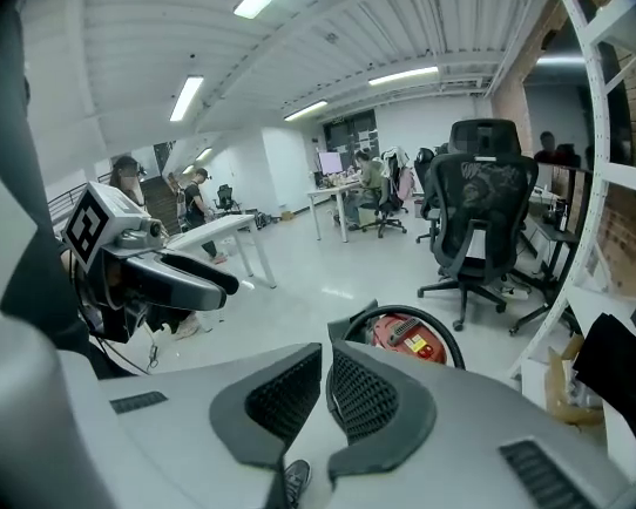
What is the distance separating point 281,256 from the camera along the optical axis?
99.92 inches

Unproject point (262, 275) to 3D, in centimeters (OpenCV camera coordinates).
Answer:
(-68.5, 25.1, 212.7)

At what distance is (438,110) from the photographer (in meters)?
3.116

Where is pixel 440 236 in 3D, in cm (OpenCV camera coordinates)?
(74.3, -11.2, 93.7)

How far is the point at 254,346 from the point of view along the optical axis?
1.166 meters

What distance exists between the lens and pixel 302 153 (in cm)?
474.1

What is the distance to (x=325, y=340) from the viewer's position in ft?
3.662

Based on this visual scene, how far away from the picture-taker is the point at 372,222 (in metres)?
2.808

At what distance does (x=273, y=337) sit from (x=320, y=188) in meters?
2.045

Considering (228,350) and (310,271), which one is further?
(310,271)

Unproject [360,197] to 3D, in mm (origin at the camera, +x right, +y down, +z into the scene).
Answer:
(634, -853, 2531)

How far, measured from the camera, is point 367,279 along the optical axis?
1638 millimetres

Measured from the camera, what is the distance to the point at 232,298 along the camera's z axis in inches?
69.98

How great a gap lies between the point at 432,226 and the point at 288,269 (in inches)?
62.93

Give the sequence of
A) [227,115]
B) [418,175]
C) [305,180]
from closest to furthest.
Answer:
1. [418,175]
2. [227,115]
3. [305,180]

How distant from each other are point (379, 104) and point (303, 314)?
5.346 meters

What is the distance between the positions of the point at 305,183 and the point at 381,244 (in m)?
3.600

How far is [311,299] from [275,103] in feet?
14.724

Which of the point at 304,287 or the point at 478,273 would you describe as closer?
the point at 478,273

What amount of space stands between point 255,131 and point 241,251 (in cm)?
357.8

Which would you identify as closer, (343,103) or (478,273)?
(478,273)

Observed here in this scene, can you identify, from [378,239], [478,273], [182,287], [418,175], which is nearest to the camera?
[182,287]

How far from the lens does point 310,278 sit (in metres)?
1.856
